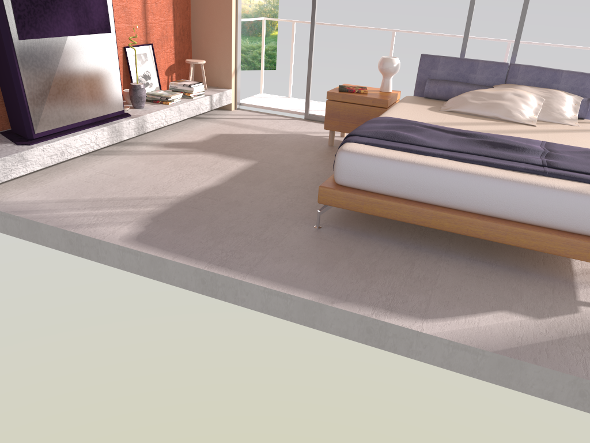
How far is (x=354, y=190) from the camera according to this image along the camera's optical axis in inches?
133

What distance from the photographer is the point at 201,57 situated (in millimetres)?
6436

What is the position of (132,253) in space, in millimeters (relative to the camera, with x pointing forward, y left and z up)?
(3124, 992, -195)

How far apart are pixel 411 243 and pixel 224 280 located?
4.21ft

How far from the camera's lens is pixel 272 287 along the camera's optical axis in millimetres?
2812

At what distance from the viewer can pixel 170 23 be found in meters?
5.96

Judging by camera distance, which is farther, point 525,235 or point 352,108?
point 352,108

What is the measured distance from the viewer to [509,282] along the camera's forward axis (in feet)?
9.87

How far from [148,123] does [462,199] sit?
327 cm

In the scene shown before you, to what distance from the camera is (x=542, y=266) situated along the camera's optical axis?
3.22 m

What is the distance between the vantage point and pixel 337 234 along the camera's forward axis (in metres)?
3.46

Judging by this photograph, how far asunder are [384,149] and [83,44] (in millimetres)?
2716

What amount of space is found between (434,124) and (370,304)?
6.19 ft

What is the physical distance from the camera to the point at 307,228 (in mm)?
3517

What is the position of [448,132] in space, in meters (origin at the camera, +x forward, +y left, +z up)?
(3.70, -1.11, 0.64)

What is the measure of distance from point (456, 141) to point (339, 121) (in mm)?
1835

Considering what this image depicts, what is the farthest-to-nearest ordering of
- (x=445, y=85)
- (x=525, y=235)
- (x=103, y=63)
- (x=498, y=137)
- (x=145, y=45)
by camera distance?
(x=145, y=45)
(x=445, y=85)
(x=103, y=63)
(x=498, y=137)
(x=525, y=235)

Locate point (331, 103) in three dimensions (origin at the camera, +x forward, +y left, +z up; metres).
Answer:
(5.13, -0.36, 1.18)

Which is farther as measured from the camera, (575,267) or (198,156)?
(198,156)

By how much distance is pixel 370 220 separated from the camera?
371cm

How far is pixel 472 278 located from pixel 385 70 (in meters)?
2.79

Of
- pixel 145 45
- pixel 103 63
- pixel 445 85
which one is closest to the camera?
pixel 103 63

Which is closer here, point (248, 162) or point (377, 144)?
point (377, 144)
